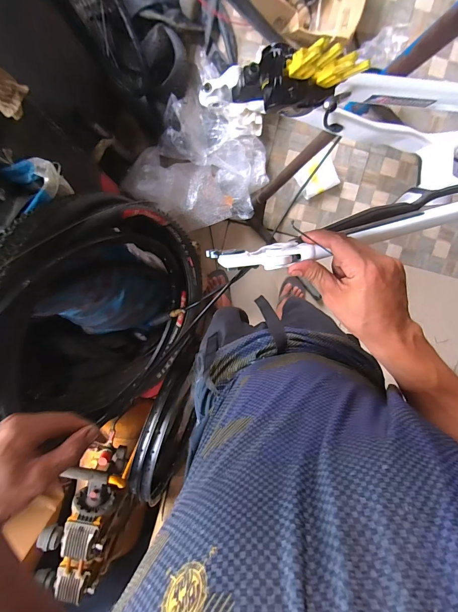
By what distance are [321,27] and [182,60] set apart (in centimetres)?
56.8

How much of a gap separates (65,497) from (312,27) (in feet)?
6.614

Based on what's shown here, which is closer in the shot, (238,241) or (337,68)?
(337,68)

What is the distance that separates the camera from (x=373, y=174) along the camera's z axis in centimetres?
127.9

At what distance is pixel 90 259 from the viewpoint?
0.670m

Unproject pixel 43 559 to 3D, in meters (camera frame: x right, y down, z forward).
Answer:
(-0.662, 0.900, 1.097)

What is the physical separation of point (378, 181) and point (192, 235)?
0.802 m

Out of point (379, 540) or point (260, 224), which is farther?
point (260, 224)

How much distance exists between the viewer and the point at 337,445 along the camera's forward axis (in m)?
0.238

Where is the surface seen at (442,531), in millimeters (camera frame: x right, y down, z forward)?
(112, 118, 162)

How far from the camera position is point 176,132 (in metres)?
1.068

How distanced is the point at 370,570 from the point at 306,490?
0.200ft

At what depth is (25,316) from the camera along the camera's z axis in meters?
0.602

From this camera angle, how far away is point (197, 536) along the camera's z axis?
205 millimetres

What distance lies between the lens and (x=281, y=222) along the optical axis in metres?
1.301

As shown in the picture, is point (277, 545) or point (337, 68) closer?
point (277, 545)

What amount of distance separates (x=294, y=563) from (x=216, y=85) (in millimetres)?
376

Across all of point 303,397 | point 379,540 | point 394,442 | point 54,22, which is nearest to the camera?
point 379,540

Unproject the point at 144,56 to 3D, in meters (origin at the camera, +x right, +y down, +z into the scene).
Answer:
(-0.299, -0.883, 1.093)

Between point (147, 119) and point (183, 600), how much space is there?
1.276 metres

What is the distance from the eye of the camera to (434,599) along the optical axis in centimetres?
14.0

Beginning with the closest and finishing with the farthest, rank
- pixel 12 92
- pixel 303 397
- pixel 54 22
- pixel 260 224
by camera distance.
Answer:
1. pixel 303 397
2. pixel 12 92
3. pixel 54 22
4. pixel 260 224

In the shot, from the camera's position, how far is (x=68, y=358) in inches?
42.13
